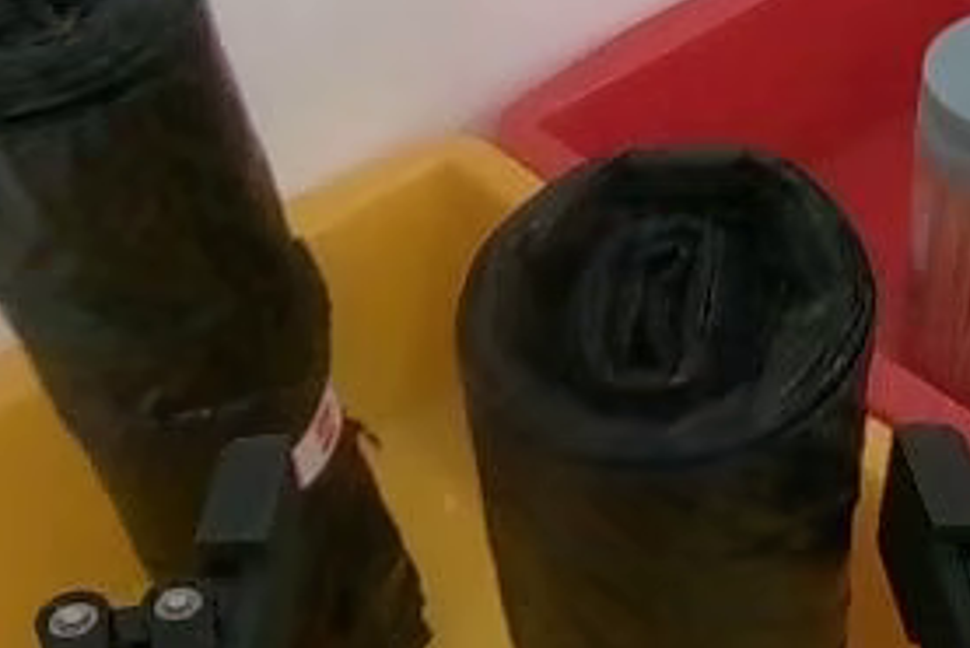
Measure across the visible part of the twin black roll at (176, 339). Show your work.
True span ≈ 4.5 cm
Edges: (45, 394), (324, 279)
Span in the image = √((324 - 45)² + (394 - 279)²) = 302 px
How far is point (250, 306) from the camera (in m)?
0.204
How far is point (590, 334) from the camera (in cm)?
13.2
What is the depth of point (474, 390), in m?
0.132
